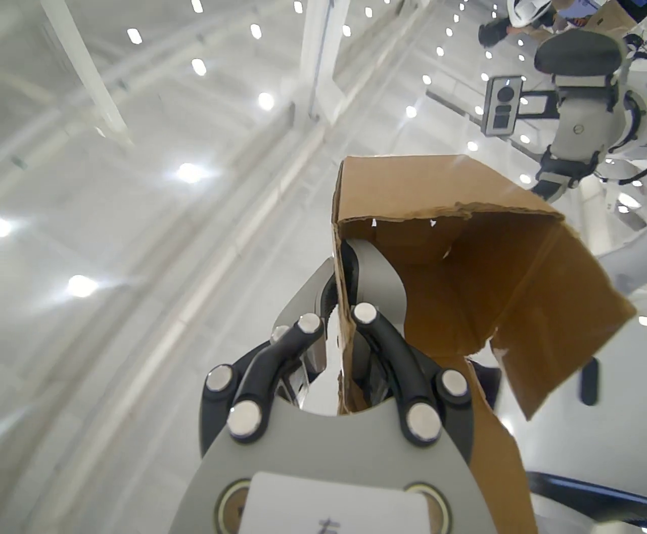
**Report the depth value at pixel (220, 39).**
182.4 inches.

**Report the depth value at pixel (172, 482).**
126.0 inches.

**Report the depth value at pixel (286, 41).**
211.1 inches.

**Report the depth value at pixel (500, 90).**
10.9 inches.

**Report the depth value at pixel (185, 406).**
139.1 inches.

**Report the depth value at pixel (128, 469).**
120.8 inches.

